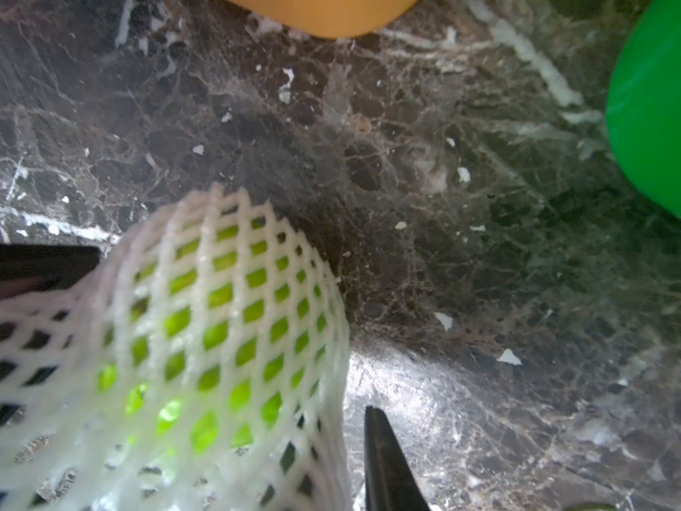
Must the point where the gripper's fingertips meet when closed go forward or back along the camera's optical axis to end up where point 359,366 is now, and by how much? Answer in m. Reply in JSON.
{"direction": "forward", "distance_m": 0.037}

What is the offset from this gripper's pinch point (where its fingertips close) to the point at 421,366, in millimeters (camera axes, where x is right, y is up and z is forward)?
(35, 8, 30)

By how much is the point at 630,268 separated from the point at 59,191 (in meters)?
0.271

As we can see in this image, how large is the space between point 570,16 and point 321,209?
103mm

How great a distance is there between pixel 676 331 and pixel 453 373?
7.5 centimetres

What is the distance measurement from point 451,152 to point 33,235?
238mm

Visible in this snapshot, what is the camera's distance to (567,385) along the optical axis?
11.0 cm

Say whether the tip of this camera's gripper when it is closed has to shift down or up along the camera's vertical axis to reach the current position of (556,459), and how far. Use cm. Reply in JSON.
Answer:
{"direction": "down", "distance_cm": 2.5}

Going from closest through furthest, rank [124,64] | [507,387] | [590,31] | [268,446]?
[268,446] < [590,31] < [507,387] < [124,64]

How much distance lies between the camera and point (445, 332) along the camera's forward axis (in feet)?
0.392

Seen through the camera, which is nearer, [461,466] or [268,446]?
[268,446]

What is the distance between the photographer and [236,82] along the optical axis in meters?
0.127

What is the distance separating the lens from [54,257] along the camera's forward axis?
0.097 m

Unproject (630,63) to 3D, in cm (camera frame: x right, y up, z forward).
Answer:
(8.0, 4.9, 8.1)

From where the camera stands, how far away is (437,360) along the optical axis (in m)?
0.122

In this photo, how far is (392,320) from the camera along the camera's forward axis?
0.408 feet

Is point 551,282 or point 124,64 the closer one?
point 551,282

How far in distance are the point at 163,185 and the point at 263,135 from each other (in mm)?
60

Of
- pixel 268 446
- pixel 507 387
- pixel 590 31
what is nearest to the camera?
pixel 268 446

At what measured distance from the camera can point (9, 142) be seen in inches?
6.57

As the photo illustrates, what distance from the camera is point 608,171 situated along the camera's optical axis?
0.098 meters

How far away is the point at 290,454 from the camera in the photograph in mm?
72

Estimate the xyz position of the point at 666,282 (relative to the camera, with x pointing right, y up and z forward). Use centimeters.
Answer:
(11.2, -0.9, 9.8)

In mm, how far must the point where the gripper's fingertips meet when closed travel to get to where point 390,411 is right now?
45

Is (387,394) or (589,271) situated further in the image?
(387,394)

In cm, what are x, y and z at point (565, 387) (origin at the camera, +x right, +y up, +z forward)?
(8.7, -4.8, 11.1)
